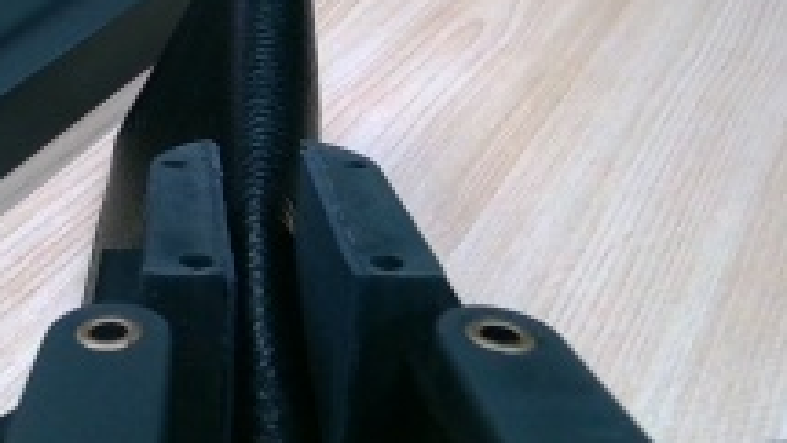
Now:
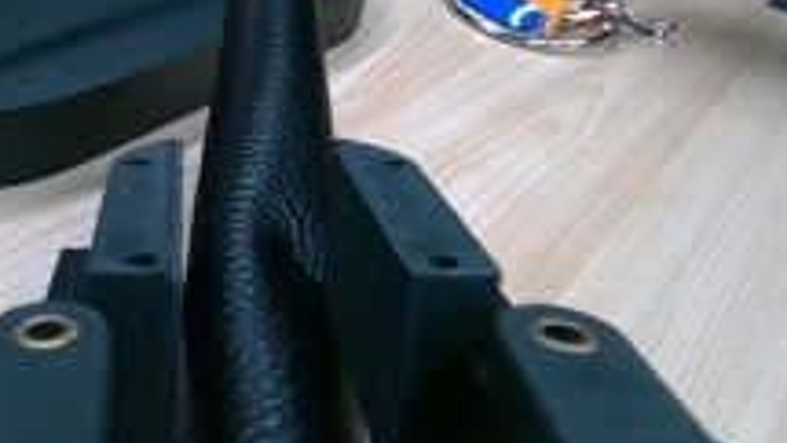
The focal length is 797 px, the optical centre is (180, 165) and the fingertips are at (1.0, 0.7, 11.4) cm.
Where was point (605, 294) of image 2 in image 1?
[522, 212]
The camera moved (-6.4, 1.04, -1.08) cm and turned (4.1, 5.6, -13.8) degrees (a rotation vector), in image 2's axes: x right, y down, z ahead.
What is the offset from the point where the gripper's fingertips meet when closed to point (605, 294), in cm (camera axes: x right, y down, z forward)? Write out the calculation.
Same point in image 1: (522, 212)
Lens distortion: small
Corrected for the turn = (522, 212) rotated by (-4.1, -5.6, 13.8) degrees = (410, 336)
Parallax in x = 410 - 605 = -195 px
Pixels from centre = 410 - 180 = 230 px
Depth = (focal length · move right - pixels from centre · move ahead) / parallax = (797 · (-6.4) - 230 · (-1.08)) / (-195) = (-5100.8 - (-248.4)) / (-195) = -4852.4 / (-195) = 24.9 cm
Right of the camera = (x - centre x) · depth / focal length = (605 - 180) · 24.9 / 797 = 13.3 cm
Down from the camera = (y - centre y) · depth / focal length = (294 - 165) · 24.9 / 797 = 4.0 cm
Offset = (right, down, depth) - fingertips = (13.3, 4.0, 24.9) - (1.0, 0.7, 11.4) = (12.3, 3.3, 13.5) cm
Between the fingers? no
